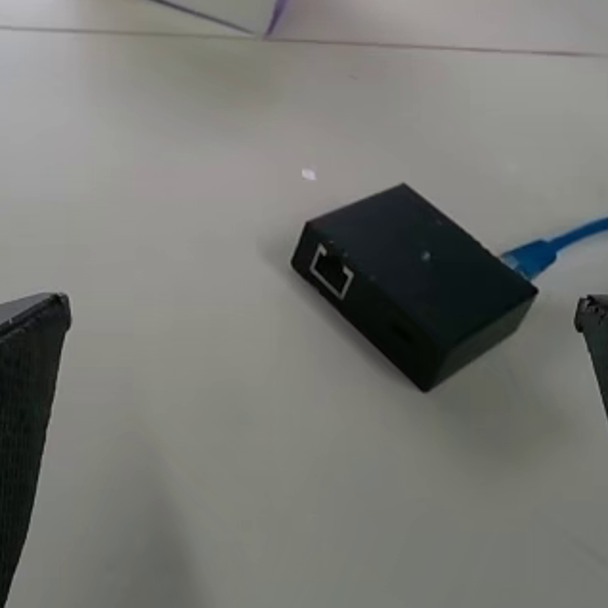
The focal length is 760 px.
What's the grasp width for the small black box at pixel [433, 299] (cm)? 5.3 cm
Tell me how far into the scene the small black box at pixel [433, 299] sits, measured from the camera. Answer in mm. 187 mm
